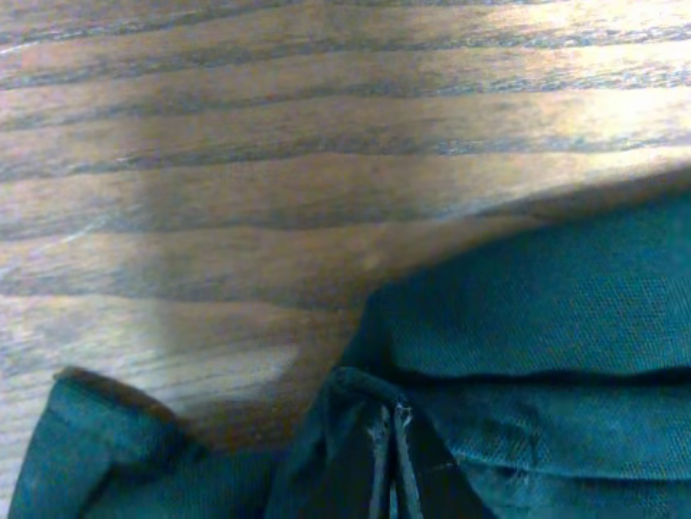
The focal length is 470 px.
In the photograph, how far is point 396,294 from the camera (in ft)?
0.35

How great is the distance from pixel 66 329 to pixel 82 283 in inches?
0.47

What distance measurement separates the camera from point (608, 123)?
0.11 metres

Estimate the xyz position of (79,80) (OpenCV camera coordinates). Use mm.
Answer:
(-58, -40, 109)

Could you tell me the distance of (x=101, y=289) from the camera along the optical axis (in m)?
0.12

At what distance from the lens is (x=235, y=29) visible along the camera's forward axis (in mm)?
107

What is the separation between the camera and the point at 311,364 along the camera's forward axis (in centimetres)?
11.8

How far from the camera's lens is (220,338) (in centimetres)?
11.7

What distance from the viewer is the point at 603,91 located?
0.348ft

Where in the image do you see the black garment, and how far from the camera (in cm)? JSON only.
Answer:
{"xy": [621, 317], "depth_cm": 10.1}

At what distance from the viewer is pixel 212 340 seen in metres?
0.12

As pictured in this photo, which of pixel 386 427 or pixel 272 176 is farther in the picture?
pixel 272 176

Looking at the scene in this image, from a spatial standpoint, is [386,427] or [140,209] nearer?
[386,427]

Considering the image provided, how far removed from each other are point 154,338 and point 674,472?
12.7cm

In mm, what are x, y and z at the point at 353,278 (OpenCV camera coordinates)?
(2, 5, 114)

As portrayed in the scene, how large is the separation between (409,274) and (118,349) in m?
0.07

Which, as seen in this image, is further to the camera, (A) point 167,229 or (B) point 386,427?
(A) point 167,229

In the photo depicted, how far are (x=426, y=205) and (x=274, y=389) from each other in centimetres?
5.9
